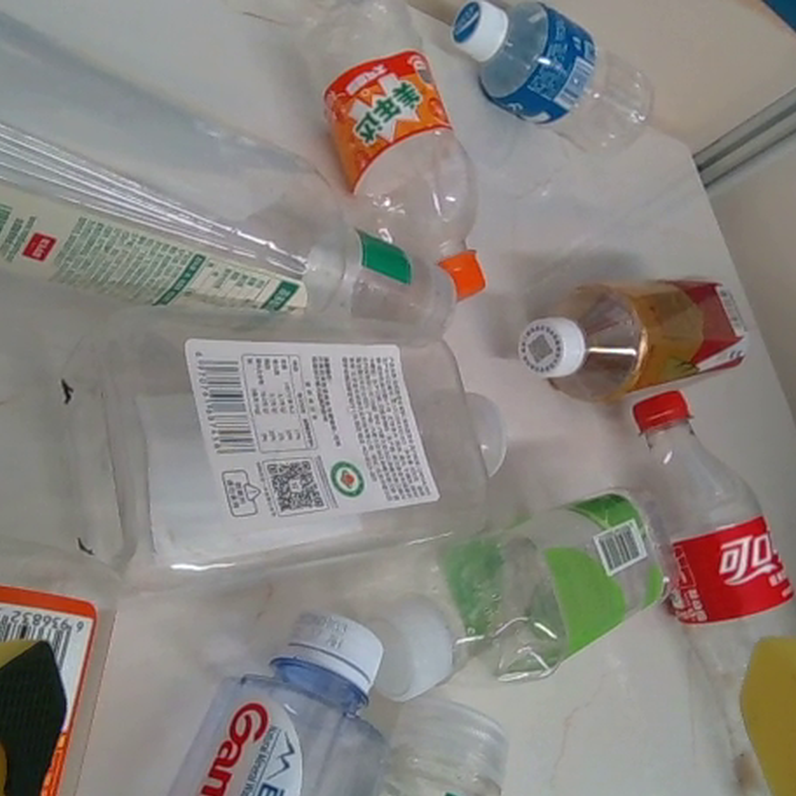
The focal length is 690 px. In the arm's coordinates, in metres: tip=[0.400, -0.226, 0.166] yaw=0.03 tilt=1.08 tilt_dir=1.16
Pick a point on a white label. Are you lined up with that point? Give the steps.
White label: pixel (308, 423)
Where the gripper would land if it went straight down: (85, 725)
Error right in the image ~ 0.039 m
Error up in the image ~ 0.089 m
Image right, in the arm's axes = (cos(yaw), sin(yaw)) = (cos(0.03), sin(0.03)) = (1.000, 0.030)
Image up, in the arm's axes = (-sin(yaw), cos(yaw)) = (-0.030, 1.000)
Move = error right * image right + error up * image up = 0.039 * (1.000, 0.030) + 0.089 * (-0.030, 1.000) = (0.036, 0.090) m
New position = tip + move = (0.400, -0.226) + (0.036, 0.090) = (0.436, -0.136) m
Length of the move = sqrt(0.036**2 + 0.090**2) = 0.097 m
Lined up (within 0.02 m)? 0.097 >= 0.02, so no
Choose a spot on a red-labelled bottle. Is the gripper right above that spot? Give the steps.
Red-labelled bottle: pixel (734, 594)
Where the gripper would land if it went straight down: (85, 725)
Error right in the image ~ 0.300 m
Error up in the image ~ 0.069 m
Image right, in the arm's axes = (cos(yaw), sin(yaw)) = (cos(0.03), sin(0.03)) = (1.000, 0.030)
Image up, in the arm's axes = (-sin(yaw), cos(yaw)) = (-0.030, 1.000)
Move = error right * image right + error up * image up = 0.300 * (1.000, 0.030) + 0.069 * (-0.030, 1.000) = (0.298, 0.078) m
New position = tip + move = (0.400, -0.226) + (0.298, 0.078) = (0.698, -0.148) m
Length of the move = sqrt(0.298**2 + 0.078**2) = 0.308 m
Lined up (within 0.02 m)? 0.308 >= 0.02, so no
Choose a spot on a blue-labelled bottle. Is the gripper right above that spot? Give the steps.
Blue-labelled bottle: pixel (548, 74)
Where the gripper would land if it went straight down: (85, 725)
Error right in the image ~ 0.194 m
Error up in the image ~ 0.380 m
Image right, in the arm's axes = (cos(yaw), sin(yaw)) = (cos(0.03), sin(0.03)) = (1.000, 0.030)
Image up, in the arm's axes = (-sin(yaw), cos(yaw)) = (-0.030, 1.000)
Move = error right * image right + error up * image up = 0.194 * (1.000, 0.030) + 0.380 * (-0.030, 1.000) = (0.183, 0.386) m
New position = tip + move = (0.400, -0.226) + (0.183, 0.386) = (0.583, 0.160) m
Length of the move = sqrt(0.183**2 + 0.386**2) = 0.427 m
Lined up (within 0.02 m)? 0.427 >= 0.02, so no
